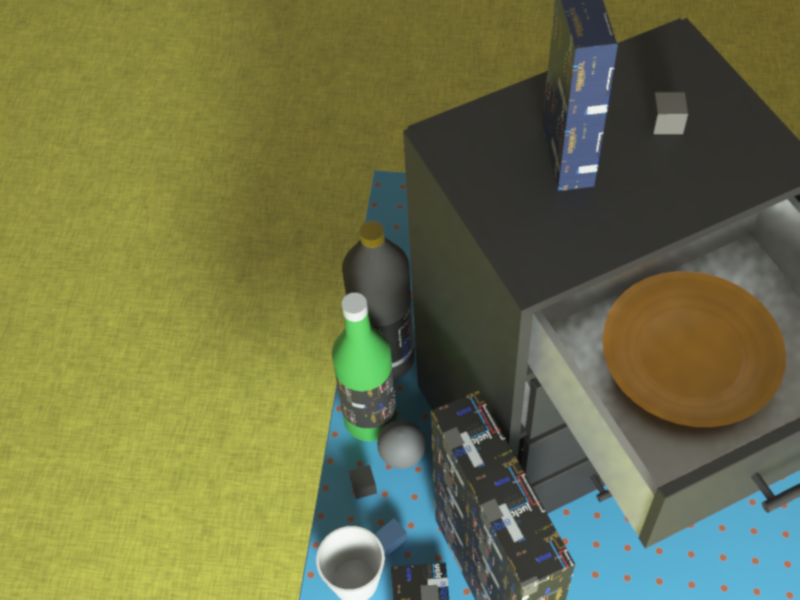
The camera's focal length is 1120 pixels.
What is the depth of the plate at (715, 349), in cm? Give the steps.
Real size ≈ 18.1 cm
Edges: (603, 349), (784, 349)
Apparent size = 784 − 603 = 181 px
Distance = focal length × real size / apparent size = 1120 × 18.1 / 181 = 112.0 cm
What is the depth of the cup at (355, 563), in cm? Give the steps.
Real size ≈ 8.5 cm
Edges: (317, 563), (383, 563)
Apparent size = 383 − 317 = 66 px
Distance = focal length × real size / apparent size = 1120 × 8.5 / 66 = 144.2 cm
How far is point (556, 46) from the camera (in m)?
1.02
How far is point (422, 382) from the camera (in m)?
1.58
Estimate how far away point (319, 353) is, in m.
2.37
